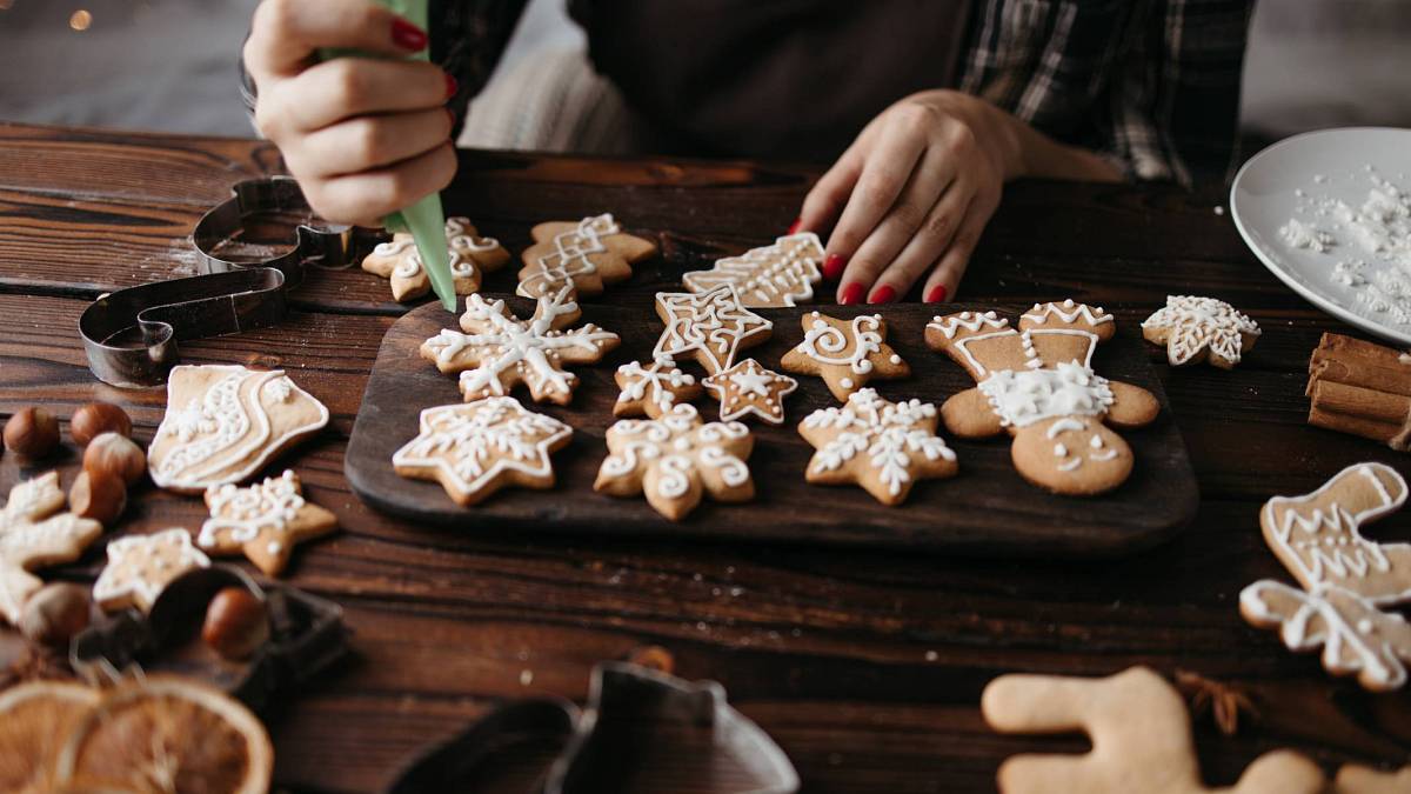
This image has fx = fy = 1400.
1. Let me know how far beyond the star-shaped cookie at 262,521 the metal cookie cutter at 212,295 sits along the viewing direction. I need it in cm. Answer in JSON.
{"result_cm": 13.0}
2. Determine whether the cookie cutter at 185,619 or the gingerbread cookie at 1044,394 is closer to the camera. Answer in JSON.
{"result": "cookie cutter"}
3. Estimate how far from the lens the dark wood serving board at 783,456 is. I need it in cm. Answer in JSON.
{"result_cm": 56.1}
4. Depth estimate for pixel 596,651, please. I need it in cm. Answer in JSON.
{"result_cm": 49.7}
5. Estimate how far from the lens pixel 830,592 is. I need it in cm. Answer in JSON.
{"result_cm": 52.1}
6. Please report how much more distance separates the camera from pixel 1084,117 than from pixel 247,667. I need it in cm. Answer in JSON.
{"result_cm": 39.4}
